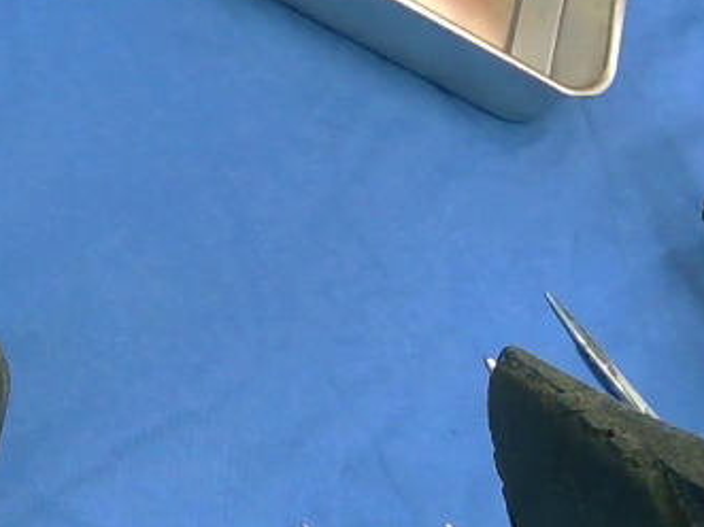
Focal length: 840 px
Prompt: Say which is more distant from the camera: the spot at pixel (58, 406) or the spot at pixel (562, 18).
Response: spot at pixel (562, 18)

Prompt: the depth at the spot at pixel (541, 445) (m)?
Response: 0.125

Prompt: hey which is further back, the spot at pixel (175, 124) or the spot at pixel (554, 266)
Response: spot at pixel (554, 266)

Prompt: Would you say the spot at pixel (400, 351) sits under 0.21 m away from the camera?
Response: no

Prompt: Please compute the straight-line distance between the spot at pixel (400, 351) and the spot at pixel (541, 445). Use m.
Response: 0.240

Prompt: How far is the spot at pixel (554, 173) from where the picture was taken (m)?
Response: 0.437

